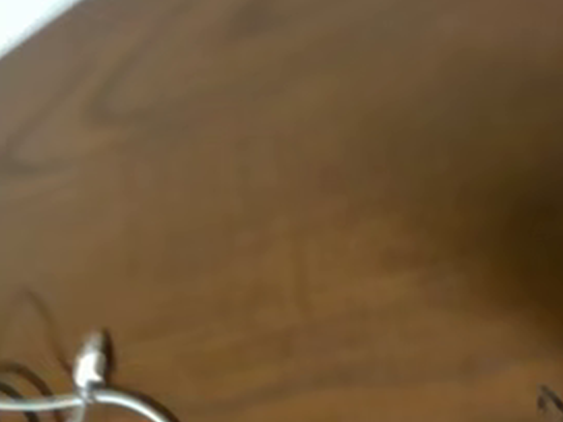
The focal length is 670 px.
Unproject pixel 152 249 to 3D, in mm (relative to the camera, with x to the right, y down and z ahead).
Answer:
(-64, 19, 325)

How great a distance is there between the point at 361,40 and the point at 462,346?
14.3 centimetres

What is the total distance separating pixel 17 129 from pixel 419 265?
30.6 centimetres

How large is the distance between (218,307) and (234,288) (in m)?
0.011

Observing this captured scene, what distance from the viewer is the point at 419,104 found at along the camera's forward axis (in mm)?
275

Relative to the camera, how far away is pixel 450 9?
0.284 metres

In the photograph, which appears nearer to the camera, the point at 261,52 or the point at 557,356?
the point at 557,356

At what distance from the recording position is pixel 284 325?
267mm

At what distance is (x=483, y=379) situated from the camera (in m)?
0.219

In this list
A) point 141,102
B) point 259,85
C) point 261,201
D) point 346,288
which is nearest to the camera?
point 346,288

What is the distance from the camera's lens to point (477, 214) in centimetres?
24.3

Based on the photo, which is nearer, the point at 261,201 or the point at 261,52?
the point at 261,201

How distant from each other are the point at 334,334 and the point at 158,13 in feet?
0.768

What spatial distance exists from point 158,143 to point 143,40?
0.079 meters

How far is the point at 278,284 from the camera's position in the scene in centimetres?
27.6

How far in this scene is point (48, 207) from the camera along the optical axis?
38.6 cm

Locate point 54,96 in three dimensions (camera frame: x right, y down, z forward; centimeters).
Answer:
(-14.7, -7.4, 42.6)

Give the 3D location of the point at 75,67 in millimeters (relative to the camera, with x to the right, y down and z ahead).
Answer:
(-133, -92, 426)

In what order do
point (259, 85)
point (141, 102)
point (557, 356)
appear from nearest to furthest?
point (557, 356) → point (259, 85) → point (141, 102)

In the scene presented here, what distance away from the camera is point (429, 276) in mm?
243

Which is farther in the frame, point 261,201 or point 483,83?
point 261,201

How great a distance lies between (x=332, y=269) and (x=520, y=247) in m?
0.069

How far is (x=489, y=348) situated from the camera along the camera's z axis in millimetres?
222
